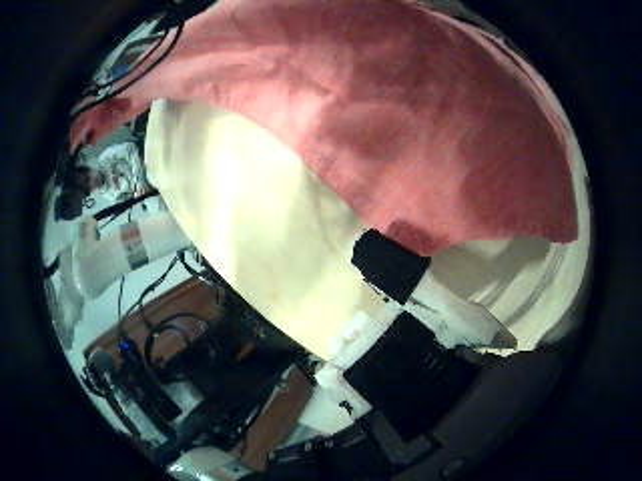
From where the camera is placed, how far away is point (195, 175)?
0.138m

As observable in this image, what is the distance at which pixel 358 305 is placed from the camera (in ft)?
0.317

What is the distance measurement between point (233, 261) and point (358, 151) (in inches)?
6.12

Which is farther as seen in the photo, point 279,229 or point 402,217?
point 279,229

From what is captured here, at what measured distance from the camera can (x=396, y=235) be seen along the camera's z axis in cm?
7.0

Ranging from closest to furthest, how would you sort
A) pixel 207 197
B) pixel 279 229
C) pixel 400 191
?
1. pixel 400 191
2. pixel 279 229
3. pixel 207 197

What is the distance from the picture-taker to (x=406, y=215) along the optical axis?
0.065 meters

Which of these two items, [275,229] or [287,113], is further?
[275,229]

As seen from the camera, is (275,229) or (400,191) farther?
(275,229)

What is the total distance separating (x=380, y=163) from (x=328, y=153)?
0.027 meters

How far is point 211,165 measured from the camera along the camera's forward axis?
0.389 feet

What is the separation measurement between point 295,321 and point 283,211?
10.9 cm

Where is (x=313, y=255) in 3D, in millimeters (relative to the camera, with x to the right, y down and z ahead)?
(-1, 13, 99)

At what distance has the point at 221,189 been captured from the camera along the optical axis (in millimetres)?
121

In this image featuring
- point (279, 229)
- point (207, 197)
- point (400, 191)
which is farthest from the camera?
point (207, 197)

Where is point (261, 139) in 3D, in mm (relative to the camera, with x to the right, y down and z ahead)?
(-36, -64, 86)

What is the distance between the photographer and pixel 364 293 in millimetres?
91

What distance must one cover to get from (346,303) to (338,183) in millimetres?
80

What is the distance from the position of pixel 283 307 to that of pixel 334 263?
8.0 cm

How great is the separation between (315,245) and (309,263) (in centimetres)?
1.6

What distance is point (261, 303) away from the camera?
155mm

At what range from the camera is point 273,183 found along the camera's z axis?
94mm

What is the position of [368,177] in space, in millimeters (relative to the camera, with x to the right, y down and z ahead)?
(25, -28, 68)
